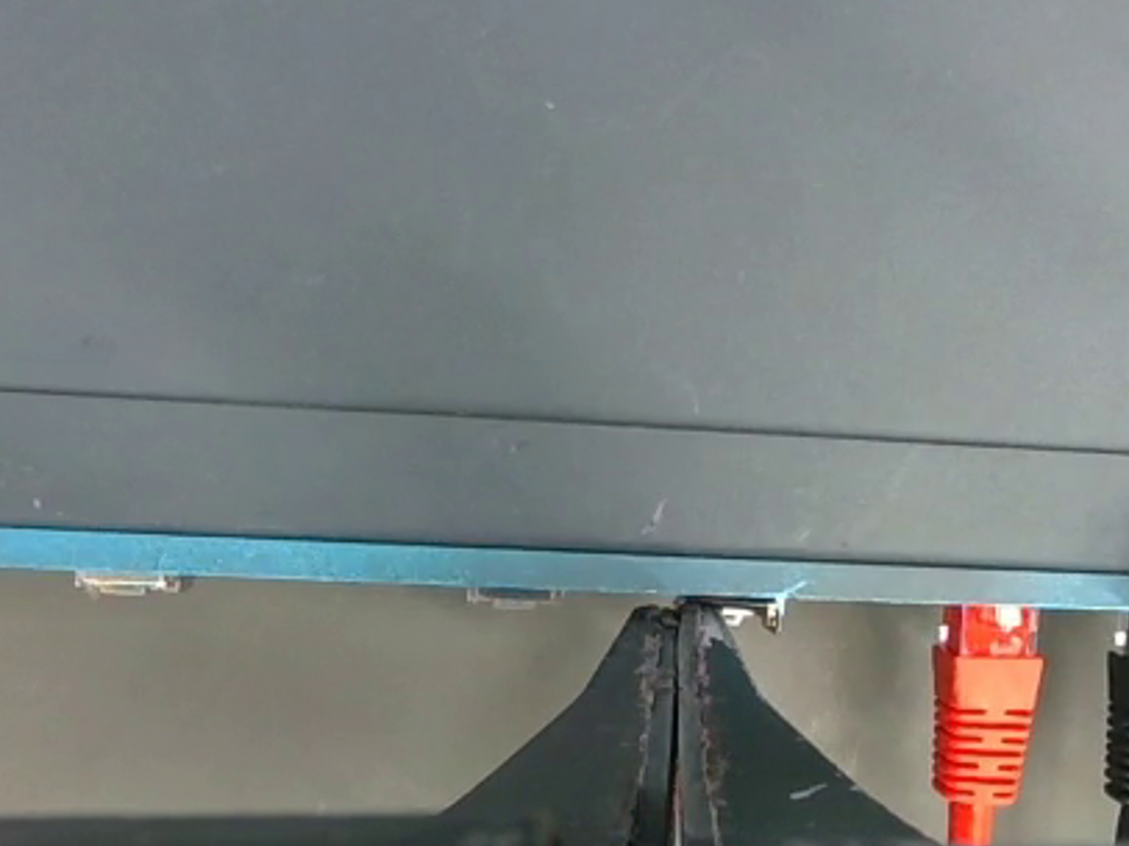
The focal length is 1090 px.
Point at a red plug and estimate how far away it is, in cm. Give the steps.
Pixel: (985, 658)
Endpoints: (935, 727), (1030, 727)
Span in the image = 1030 - 935 = 95 px
True span ≈ 1.4 cm
Distance = focal length * true span / span in the image = 1090 * 1.4 / 95 = 16.1 cm
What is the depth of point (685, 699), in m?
0.11
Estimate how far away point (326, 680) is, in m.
0.17
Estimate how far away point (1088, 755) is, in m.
0.19
